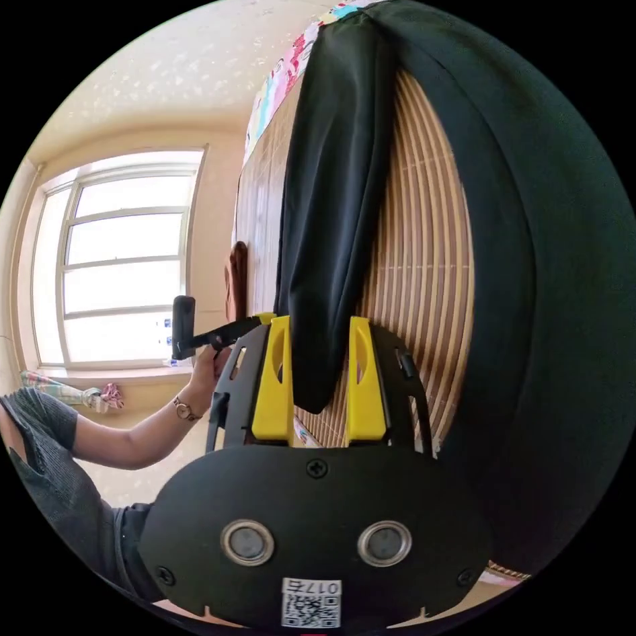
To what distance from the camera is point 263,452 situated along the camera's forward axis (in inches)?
1.81

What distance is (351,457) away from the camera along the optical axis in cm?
4.5

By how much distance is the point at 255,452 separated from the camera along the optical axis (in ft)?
0.150

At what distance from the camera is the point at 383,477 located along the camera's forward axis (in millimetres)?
39

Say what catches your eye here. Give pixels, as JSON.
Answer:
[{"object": "pants", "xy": [331, 196]}, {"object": "bright window", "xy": [121, 256]}]

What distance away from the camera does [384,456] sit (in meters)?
0.045

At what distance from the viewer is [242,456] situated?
4.4cm

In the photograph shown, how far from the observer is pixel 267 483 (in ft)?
0.126
